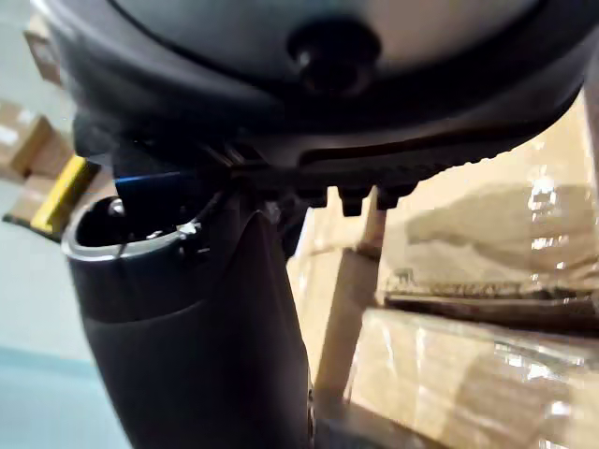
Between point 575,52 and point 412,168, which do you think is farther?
point 412,168

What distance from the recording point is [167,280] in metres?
0.053

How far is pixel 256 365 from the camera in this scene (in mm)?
67

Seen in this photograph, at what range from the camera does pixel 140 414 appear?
2.37 inches

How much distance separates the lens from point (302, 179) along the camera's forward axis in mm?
77

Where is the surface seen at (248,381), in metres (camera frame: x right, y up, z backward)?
(-0.013, -0.035, -0.066)

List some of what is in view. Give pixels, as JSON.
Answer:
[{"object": "wrapped boxes", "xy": [469, 280]}]

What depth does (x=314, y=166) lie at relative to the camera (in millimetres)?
72

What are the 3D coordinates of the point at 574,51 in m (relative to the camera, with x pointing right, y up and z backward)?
(0.047, 0.031, -0.048)

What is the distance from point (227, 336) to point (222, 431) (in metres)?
0.025

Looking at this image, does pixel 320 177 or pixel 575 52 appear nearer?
pixel 575 52

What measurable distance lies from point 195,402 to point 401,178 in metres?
0.075

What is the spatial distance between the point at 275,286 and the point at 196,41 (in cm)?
5.4

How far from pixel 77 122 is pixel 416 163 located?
3.24 inches

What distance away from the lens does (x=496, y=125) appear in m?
0.062

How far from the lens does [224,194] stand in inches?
2.49

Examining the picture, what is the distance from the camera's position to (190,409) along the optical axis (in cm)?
6.2
